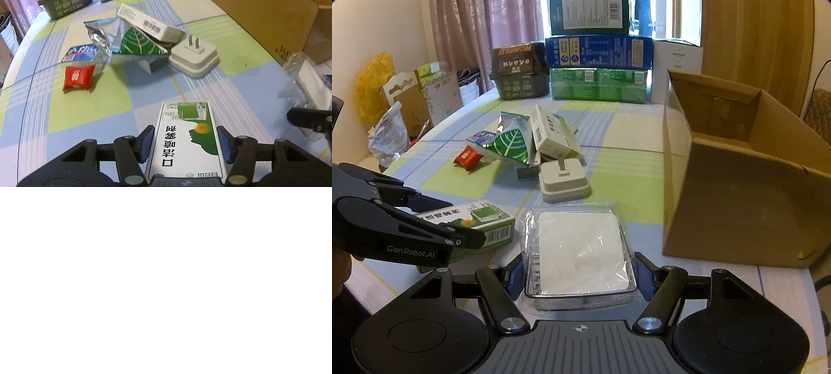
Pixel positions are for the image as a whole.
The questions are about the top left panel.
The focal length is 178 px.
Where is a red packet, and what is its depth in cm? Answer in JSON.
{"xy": [77, 78], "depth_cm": 24.4}
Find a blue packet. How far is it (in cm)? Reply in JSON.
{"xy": [79, 52], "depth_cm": 27.7}
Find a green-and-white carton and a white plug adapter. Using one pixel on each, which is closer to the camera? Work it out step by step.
Green-and-white carton: pixel (187, 124), depth ≈ 13.9 cm
White plug adapter: pixel (194, 58), depth ≈ 25.2 cm
Compare the depths: 13.9 < 25.2
Closer to the camera: green-and-white carton
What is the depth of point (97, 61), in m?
0.28
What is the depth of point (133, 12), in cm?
28.0
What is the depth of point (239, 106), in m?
0.23
